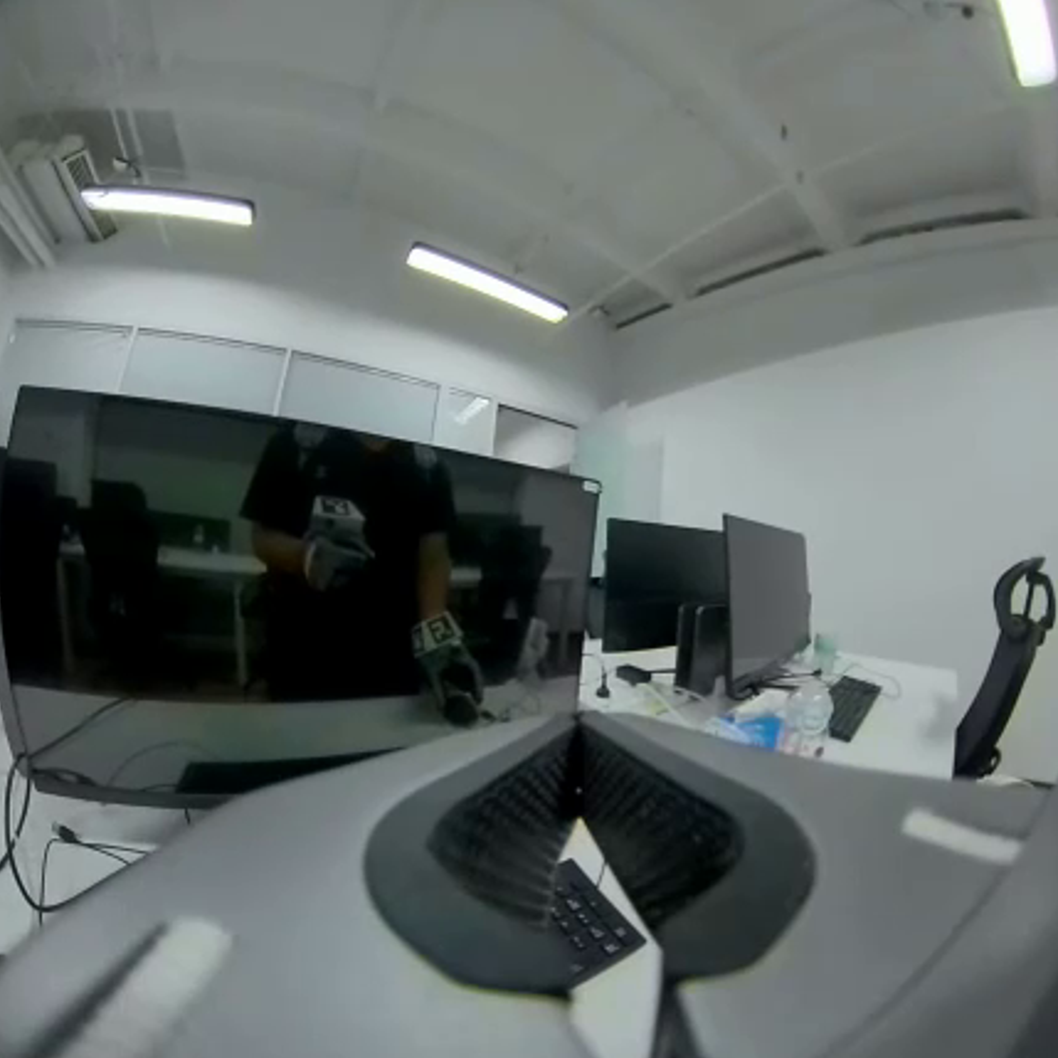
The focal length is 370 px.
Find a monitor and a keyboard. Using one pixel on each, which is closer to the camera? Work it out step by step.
Monitor: pixel (659, 568), depth ≈ 103.6 cm
Keyboard: pixel (849, 696), depth ≈ 79.5 cm
Comparison: 79.5 < 103.6
Answer: keyboard
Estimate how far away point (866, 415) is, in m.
1.779
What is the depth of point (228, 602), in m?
0.244
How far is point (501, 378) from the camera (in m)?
3.016
